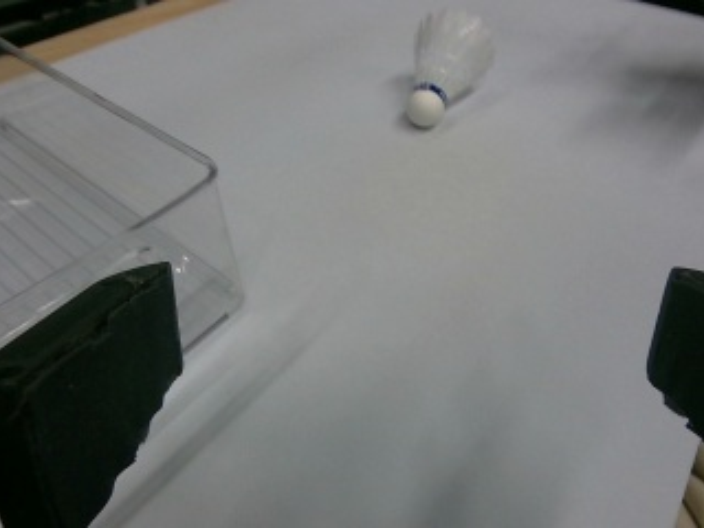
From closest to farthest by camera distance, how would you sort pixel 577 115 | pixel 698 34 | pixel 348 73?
pixel 577 115 → pixel 348 73 → pixel 698 34

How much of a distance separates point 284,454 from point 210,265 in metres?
0.081

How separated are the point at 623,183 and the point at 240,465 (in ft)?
0.907

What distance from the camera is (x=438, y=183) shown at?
297 mm

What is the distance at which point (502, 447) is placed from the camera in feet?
0.614

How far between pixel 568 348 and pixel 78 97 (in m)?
0.253

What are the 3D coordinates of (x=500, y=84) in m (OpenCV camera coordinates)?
(0.121, -0.145, 0.382)

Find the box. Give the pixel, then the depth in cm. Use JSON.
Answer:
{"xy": [36, 221], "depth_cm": 27.1}

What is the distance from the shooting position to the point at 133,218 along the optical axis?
272mm

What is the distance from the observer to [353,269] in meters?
0.249

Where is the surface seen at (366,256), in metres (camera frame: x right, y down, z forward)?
(0.008, -0.004, 0.255)

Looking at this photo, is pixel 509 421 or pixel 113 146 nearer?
pixel 509 421

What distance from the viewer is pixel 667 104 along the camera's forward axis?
36.4 cm

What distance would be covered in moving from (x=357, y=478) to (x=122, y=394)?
0.129 m

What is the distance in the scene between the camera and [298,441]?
0.620ft

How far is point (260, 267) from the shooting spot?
0.819 ft

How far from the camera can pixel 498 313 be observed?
0.756ft

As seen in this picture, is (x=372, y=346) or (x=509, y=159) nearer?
(x=372, y=346)

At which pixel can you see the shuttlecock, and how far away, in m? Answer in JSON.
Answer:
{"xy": [447, 60], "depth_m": 0.329}
